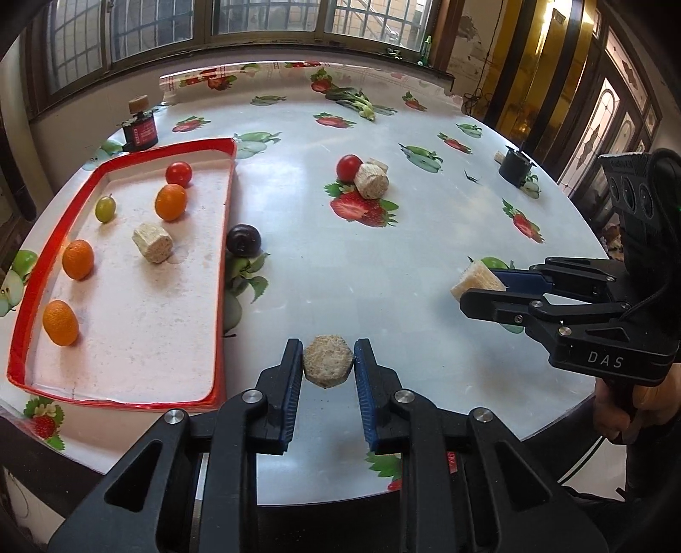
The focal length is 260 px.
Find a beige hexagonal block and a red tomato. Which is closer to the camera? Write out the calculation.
Beige hexagonal block: pixel (328, 360), depth ≈ 10.9 cm
Red tomato: pixel (349, 167), depth ≈ 26.6 cm
Compare the depths: 10.9 < 26.6
Closer to the camera: beige hexagonal block
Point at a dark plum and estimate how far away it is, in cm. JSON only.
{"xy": [243, 239], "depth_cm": 19.0}
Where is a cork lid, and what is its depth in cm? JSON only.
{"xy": [139, 105], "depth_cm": 25.6}
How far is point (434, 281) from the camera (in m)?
0.216
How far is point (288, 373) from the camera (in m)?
0.093
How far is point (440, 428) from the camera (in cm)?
6.2
